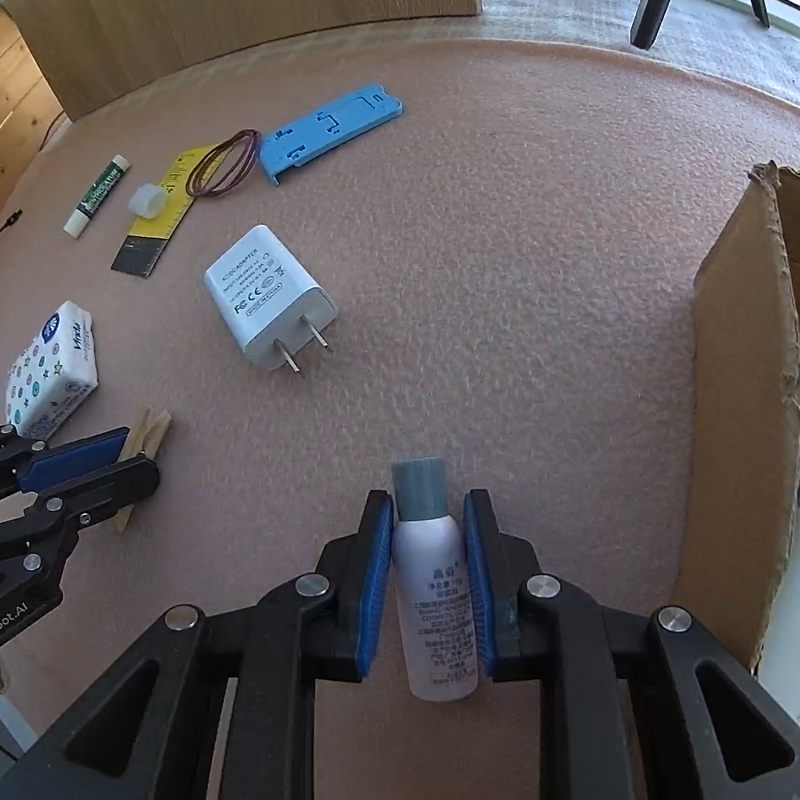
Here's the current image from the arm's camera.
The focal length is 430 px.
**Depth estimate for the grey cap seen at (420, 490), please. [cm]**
About 11.7 centimeters from the camera.

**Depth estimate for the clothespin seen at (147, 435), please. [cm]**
About 16.4 centimeters from the camera.

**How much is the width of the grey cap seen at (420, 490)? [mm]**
The grey cap seen at (420, 490): about 15 millimeters.

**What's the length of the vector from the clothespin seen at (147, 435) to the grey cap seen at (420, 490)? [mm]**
Close to 133 millimeters.

